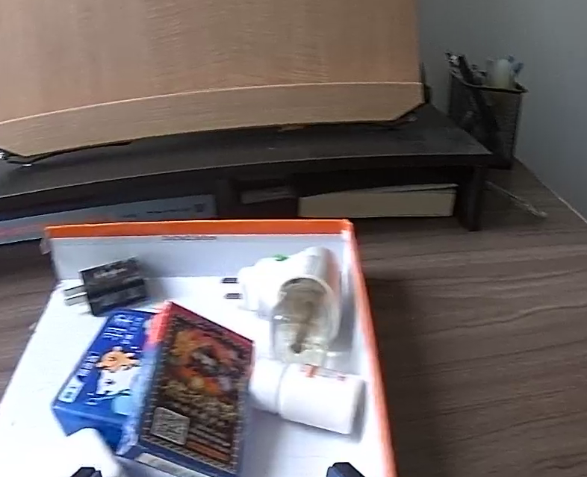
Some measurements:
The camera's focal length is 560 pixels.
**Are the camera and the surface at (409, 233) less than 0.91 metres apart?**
yes

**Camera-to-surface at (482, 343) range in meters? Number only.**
0.369

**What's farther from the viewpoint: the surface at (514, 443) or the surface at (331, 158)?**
surface at (331, 158)

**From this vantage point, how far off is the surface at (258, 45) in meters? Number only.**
0.464

